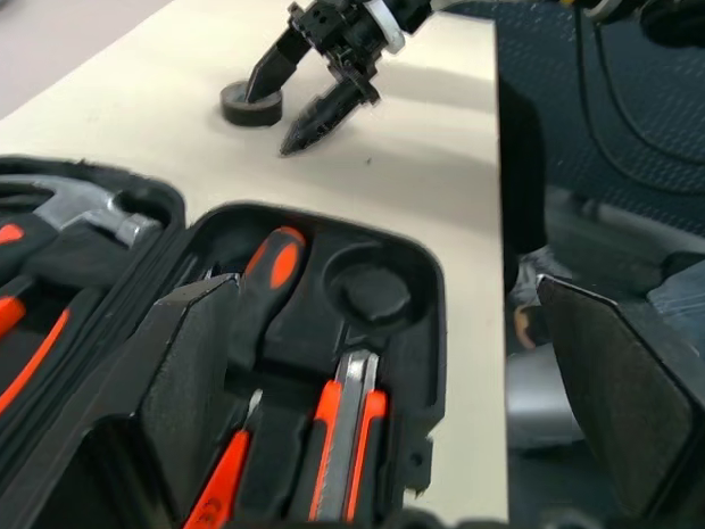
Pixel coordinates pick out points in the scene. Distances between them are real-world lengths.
How far does the spot at (331, 323) sit from the spot at (614, 457)? Roughly is fine.
154 mm
Quick one: depth of the spot at (28, 188)? Roughly is fine.
259 mm
How far does the camera sit from the spot at (367, 239)? Roughly is fine.
258 mm
What's the distance from my viewpoint to the spot at (614, 457)? Roughly is fine.
74 mm
From this vantage point, how far off is the spot at (126, 40)? Roughly is fine.
436 mm
Of the spot at (341, 55) and the spot at (331, 323), which has the smaller depth?
The spot at (331, 323)
